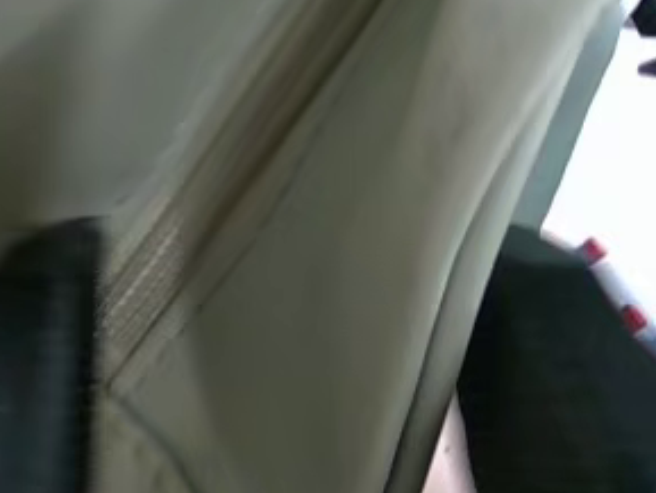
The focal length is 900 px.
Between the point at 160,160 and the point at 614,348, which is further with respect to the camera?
the point at 160,160

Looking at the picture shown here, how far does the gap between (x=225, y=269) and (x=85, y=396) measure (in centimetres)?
3.4

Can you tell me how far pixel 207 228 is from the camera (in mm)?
102

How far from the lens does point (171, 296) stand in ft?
0.341

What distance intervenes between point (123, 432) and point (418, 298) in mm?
43

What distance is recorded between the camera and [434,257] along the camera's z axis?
0.257 ft

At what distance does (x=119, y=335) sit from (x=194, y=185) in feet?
0.069

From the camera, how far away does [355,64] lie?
0.089 metres

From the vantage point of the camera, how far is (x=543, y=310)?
75 mm

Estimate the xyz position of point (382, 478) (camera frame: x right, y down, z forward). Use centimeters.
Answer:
(0.5, 2.1, 8.4)

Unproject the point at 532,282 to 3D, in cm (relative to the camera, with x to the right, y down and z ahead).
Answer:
(1.7, 0.3, 7.9)

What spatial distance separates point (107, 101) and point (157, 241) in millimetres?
19

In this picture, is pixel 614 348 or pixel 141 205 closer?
pixel 614 348

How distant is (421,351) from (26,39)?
0.046m

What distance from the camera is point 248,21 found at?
0.092m

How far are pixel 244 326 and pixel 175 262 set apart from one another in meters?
0.012

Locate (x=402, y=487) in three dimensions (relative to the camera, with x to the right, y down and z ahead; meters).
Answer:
(0.007, 0.022, 0.085)

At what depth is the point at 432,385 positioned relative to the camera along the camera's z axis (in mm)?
79

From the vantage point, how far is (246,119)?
9.6 centimetres

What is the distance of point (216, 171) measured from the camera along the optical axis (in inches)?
3.88
